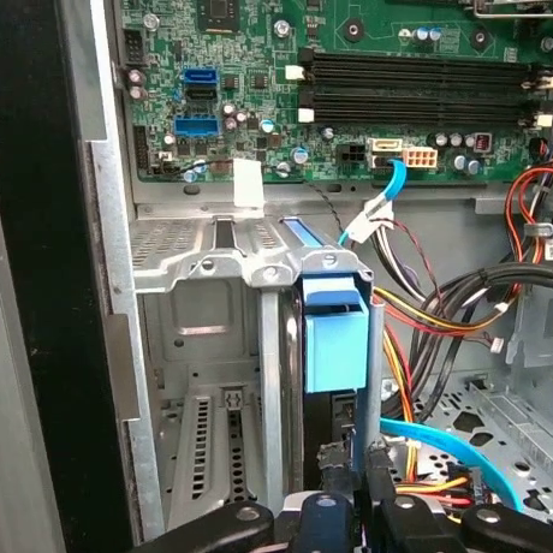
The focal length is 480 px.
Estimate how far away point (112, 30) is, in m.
0.234
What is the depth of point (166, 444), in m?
0.269
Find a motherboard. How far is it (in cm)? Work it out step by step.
Pixel: (322, 90)
Edges: (126, 92), (548, 92)
Apparent size = 548 − 126 = 422 px
True size ≈ 23.7 cm
Depth = focal length × true size / apparent size = 480 × 23.7 / 422 = 27.0 cm
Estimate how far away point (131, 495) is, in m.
0.141
